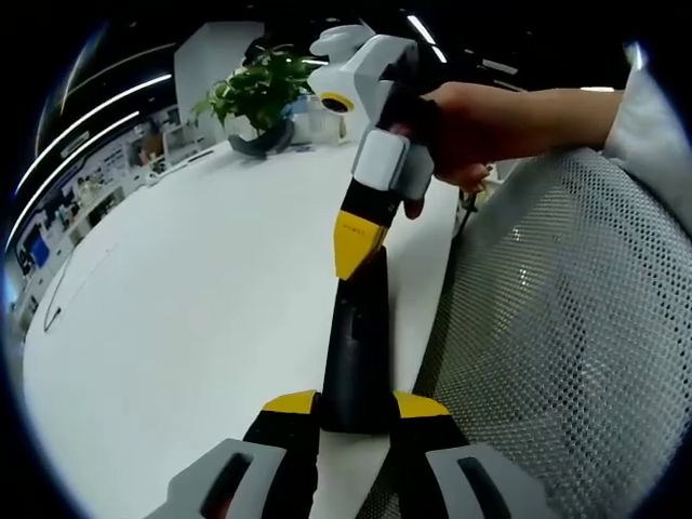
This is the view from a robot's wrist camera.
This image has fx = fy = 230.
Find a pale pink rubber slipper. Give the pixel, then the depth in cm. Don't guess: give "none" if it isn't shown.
none
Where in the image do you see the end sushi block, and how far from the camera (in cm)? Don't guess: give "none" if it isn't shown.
none
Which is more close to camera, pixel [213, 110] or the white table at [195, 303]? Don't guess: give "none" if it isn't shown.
white table at [195, 303]
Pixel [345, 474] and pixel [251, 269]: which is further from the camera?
pixel [251, 269]
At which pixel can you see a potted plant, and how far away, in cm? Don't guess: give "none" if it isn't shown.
[260, 97], 41.8 centimeters
